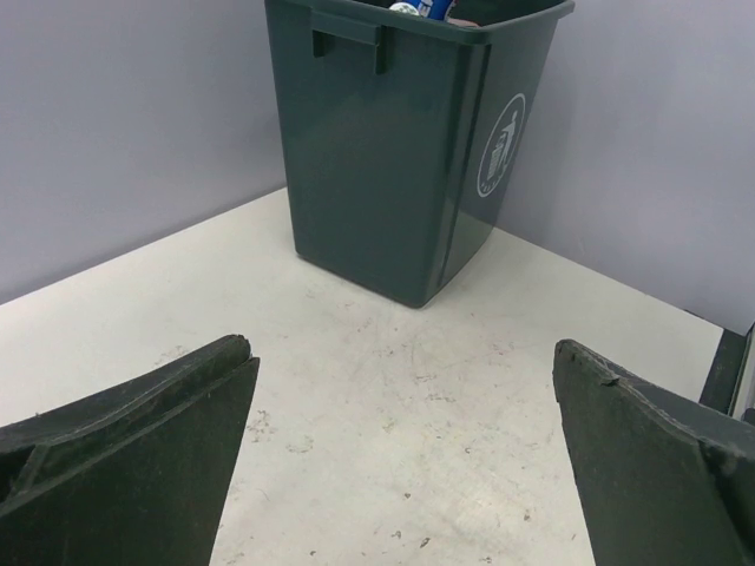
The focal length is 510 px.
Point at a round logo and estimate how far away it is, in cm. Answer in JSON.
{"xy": [503, 142], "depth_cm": 61.8}
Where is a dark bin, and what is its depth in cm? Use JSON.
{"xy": [405, 89], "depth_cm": 48.7}
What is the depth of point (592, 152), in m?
0.765
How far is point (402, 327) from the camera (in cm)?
63.6
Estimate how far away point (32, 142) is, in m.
0.544
